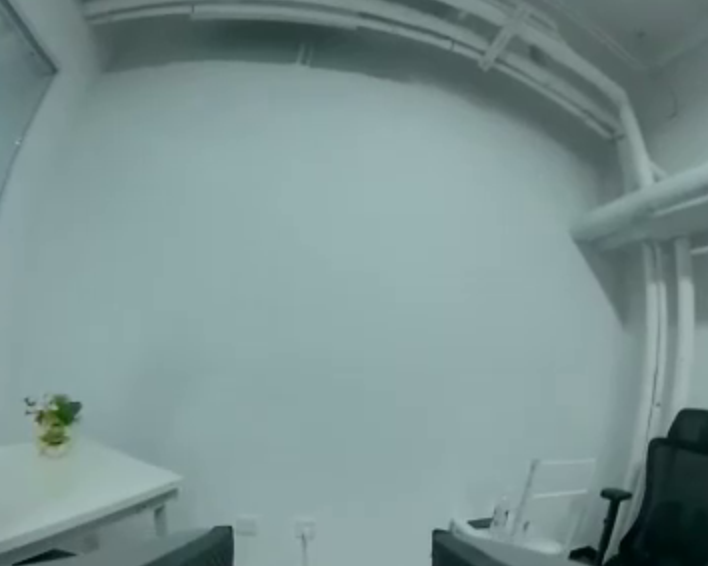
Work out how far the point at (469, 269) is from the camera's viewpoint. 56.4 in
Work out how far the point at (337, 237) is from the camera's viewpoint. 52.5 in
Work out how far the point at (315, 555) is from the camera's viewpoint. 37.0 in
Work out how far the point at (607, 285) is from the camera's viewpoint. 65.5 in
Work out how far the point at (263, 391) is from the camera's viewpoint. 43.3 in
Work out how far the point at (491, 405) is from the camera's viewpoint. 50.5 in
